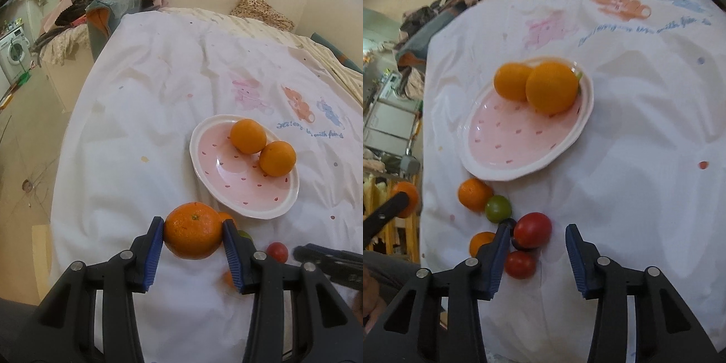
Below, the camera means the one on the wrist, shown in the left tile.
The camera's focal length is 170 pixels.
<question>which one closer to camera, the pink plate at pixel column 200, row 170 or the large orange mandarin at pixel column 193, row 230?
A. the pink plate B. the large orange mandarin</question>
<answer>B.</answer>
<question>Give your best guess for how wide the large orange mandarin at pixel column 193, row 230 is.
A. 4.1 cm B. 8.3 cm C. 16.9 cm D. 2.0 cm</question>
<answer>A.</answer>
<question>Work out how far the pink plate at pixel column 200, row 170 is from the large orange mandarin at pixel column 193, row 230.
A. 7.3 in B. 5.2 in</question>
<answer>B.</answer>
